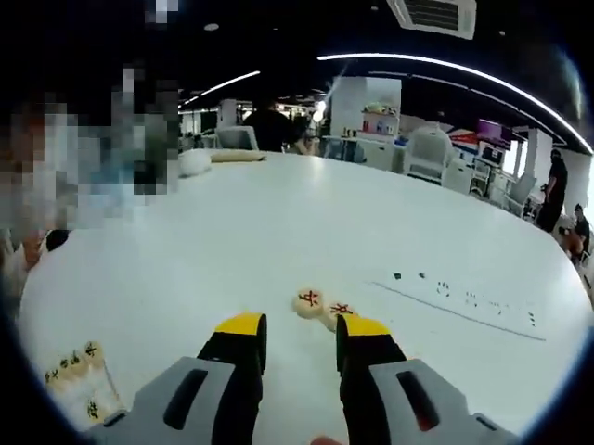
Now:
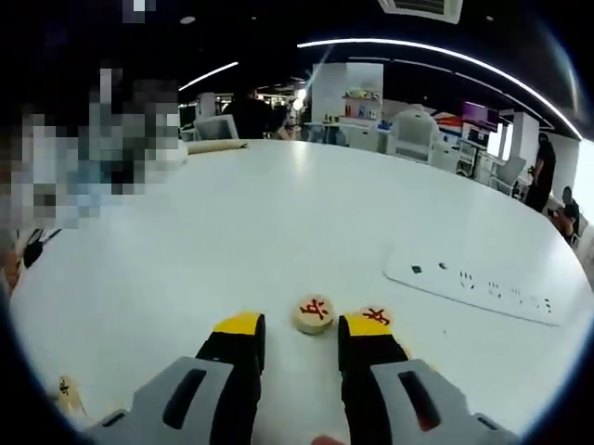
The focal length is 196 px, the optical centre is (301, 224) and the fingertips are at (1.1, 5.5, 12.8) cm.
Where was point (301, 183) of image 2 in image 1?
[313, 196]
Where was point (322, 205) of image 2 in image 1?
[326, 218]
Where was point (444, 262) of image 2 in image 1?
[424, 272]
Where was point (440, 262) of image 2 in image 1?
[421, 272]
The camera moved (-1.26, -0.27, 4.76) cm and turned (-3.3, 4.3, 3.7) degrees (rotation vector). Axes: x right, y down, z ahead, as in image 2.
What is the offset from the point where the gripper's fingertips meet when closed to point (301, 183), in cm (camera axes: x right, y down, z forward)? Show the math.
Match in image 1: (313, 196)
Lens distortion: small
With the camera's turn undone = (313, 196) rotated by (3.3, -4.3, -3.7) degrees = (296, 184)
Shift in x = 296 - 301 = -5 px, too small to triangulate
Estimated depth: about 34.5 cm
Right of the camera = (x - centre x) * depth / focal length = (301 - 301) * 34.5 / 196 = 0.0 cm
Down from the camera = (y - centre y) * depth / focal length = (183 - 224) * 34.5 / 196 = -7.2 cm
Offset = (right, down, depth) - fingertips = (0.0, -7.2, 34.5) - (1.1, 5.5, 12.8) = (-1.1, -12.7, 21.7) cm
Between the fingers? no
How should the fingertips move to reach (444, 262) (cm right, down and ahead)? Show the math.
Match in image 1: (424, 272)
Lens distortion: too large to triangulate
Estimated depth: about 16.7 cm
Right of the camera: about 15.4 cm
Down from the camera: about 4.2 cm
Offset = (right, down, depth) - fingertips = (15.4, 4.2, 16.7) - (1.1, 5.5, 12.8) = (14.3, -1.3, 3.9) cm
Between the fingers? no
